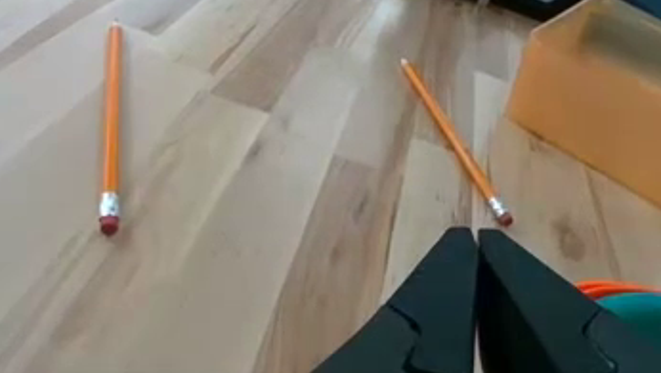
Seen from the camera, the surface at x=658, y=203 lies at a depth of 0.424 m.
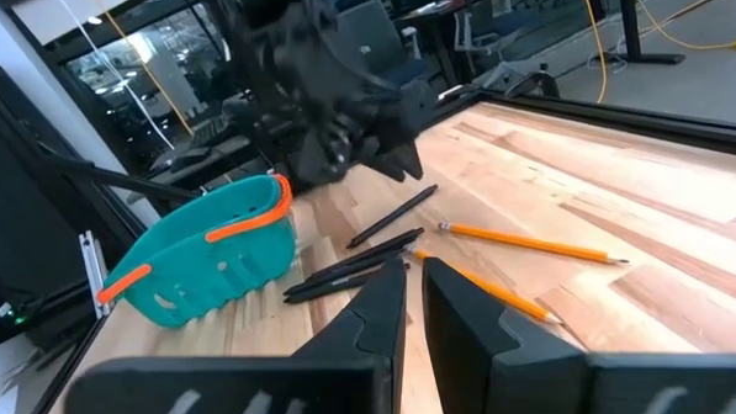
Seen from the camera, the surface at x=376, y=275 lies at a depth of 0.090 m.
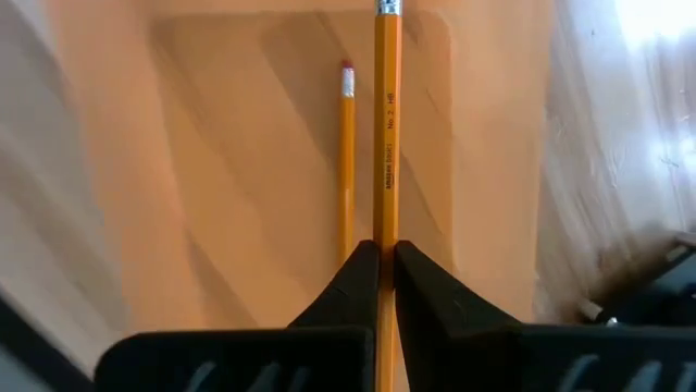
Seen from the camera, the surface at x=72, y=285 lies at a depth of 0.194 m.
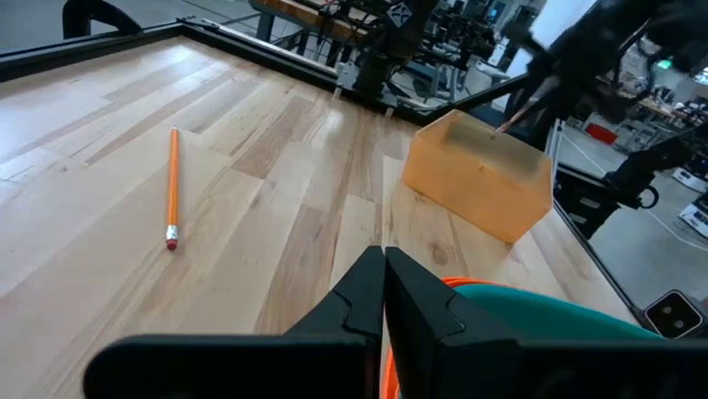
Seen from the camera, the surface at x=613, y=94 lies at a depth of 0.452 m.
